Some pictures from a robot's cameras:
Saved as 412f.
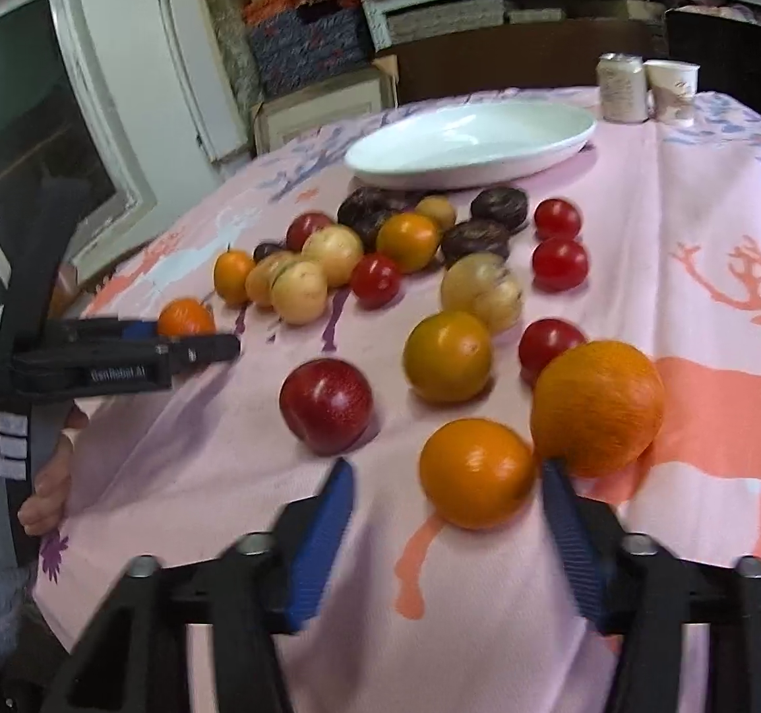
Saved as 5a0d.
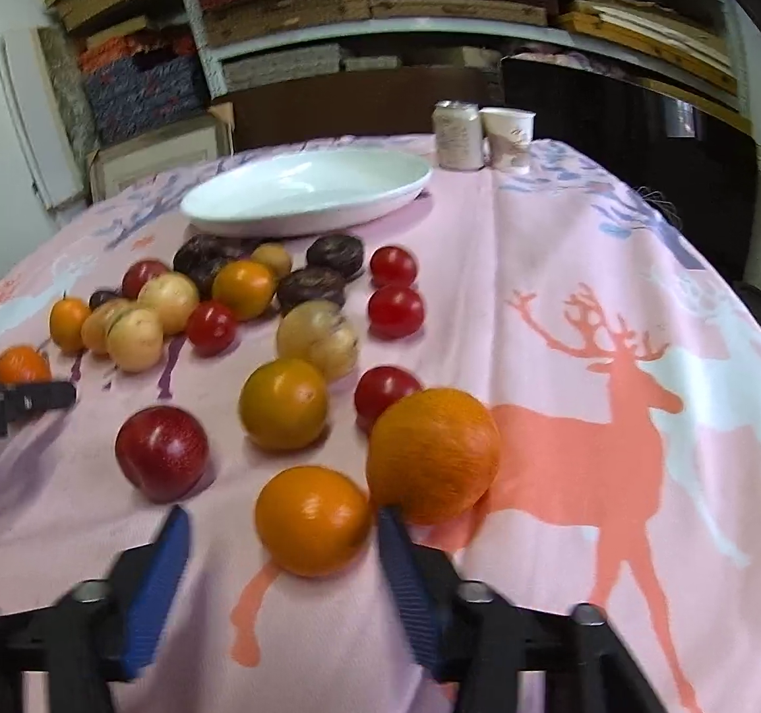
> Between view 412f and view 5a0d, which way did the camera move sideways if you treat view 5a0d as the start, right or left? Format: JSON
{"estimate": "left"}
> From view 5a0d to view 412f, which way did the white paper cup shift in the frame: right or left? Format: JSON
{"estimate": "right"}
